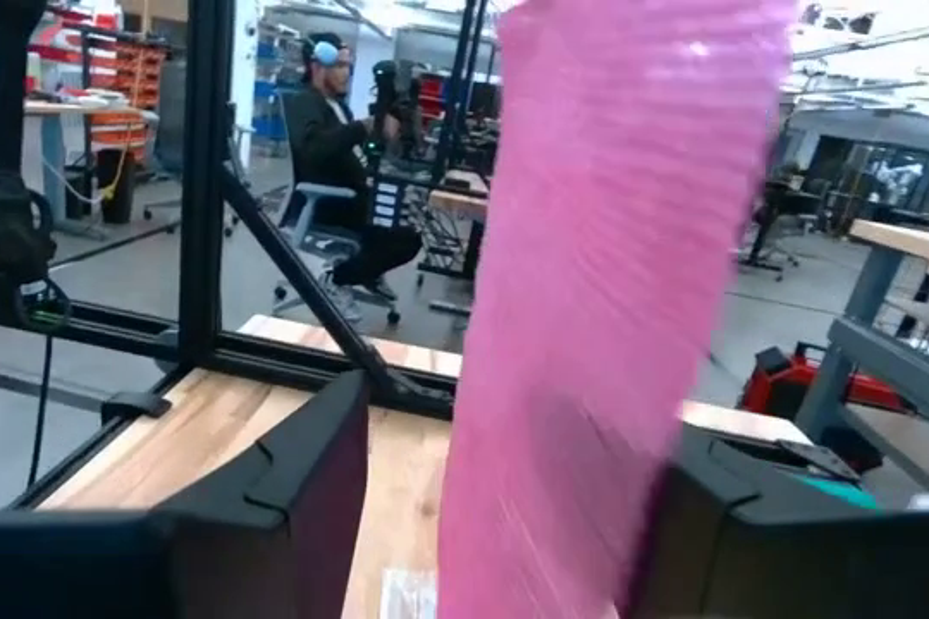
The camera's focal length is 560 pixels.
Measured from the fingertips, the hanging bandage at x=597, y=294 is 4 cm away.
